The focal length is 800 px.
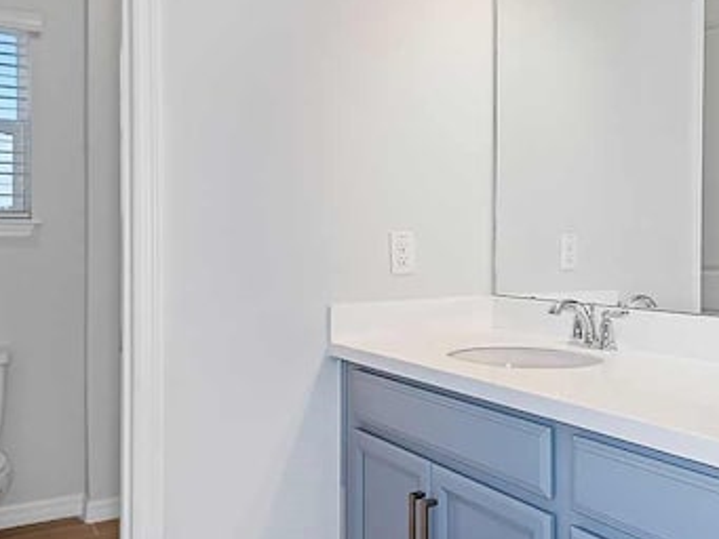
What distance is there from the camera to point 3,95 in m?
3.17

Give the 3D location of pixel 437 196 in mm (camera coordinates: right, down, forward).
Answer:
(204, -189, 2061)

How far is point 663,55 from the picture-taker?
1.72m

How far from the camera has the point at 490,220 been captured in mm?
2147

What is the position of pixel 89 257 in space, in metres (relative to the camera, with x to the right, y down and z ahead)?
(-1.00, -0.05, 3.19)

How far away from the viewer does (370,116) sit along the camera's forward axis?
6.40 feet

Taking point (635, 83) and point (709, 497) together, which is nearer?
point (709, 497)

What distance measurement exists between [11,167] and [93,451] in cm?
111

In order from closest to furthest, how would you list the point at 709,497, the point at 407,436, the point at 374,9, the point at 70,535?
1. the point at 709,497
2. the point at 407,436
3. the point at 374,9
4. the point at 70,535

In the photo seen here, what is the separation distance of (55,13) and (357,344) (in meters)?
2.08

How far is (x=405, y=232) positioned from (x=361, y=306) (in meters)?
0.22

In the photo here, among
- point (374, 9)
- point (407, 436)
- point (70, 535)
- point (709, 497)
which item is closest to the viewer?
point (709, 497)

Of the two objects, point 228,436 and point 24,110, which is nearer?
point 228,436

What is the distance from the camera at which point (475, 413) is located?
143 cm

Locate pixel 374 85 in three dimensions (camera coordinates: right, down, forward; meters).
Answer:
(0.04, -0.45, 1.95)

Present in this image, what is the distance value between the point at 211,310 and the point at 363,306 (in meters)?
0.36

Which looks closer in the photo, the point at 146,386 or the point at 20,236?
the point at 146,386

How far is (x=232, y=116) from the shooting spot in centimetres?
181

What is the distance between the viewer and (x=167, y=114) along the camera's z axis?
5.74 ft

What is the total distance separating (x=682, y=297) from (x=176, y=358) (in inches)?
43.1

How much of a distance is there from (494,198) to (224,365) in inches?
32.8

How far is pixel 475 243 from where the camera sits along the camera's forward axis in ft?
6.98

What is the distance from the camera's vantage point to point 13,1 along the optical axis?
3.13 metres
